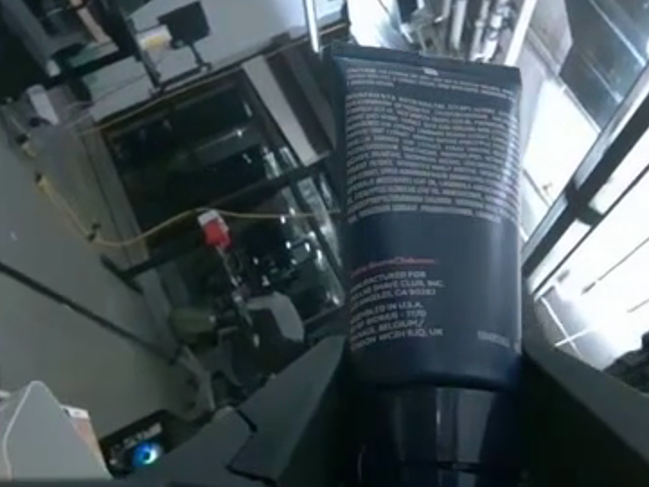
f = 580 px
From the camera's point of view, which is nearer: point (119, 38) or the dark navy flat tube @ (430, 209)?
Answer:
the dark navy flat tube @ (430, 209)
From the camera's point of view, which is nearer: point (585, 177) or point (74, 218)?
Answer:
point (585, 177)
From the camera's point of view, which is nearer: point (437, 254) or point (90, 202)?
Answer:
point (437, 254)
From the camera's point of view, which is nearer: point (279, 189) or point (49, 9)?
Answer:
point (49, 9)
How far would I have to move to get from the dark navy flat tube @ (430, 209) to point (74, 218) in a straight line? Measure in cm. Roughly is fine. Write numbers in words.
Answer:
four hundred sixty-one centimetres
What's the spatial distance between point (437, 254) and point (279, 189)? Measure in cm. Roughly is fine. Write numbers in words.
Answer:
five hundred twelve centimetres
